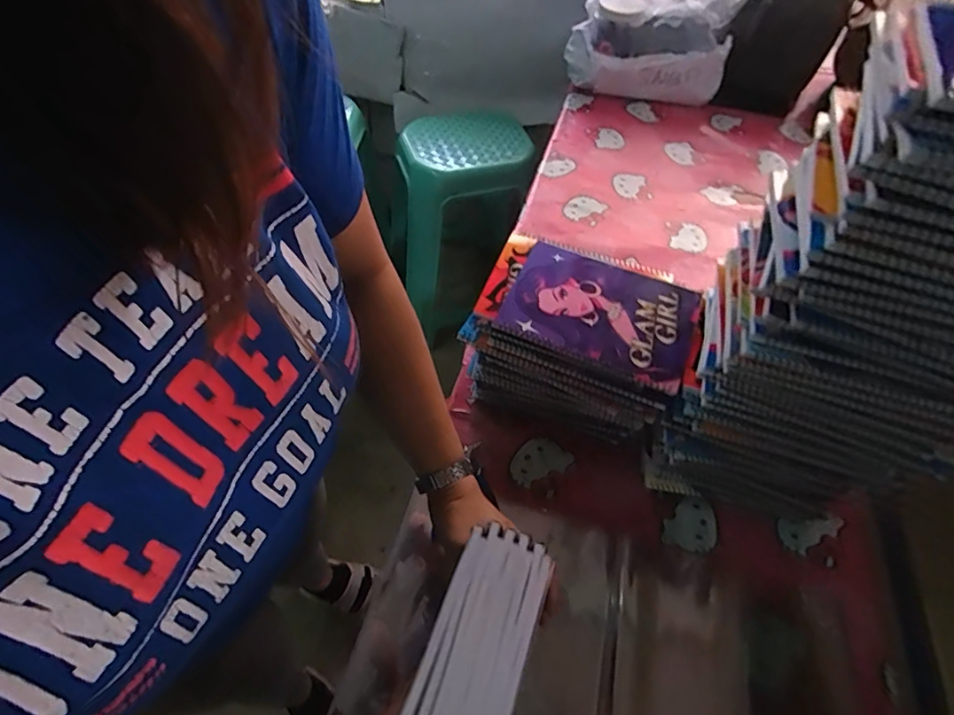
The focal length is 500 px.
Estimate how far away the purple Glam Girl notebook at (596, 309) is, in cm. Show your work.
Edge pixels: (511, 285), (691, 349)
True size ~ 21.3 cm
Size in pixels = sqrt((691 - 511)**2 + (349 - 285)**2) = 191 px
Distance = focal length * true size / size in pixels = 500 * 21.3 / 191 = 55.8 cm
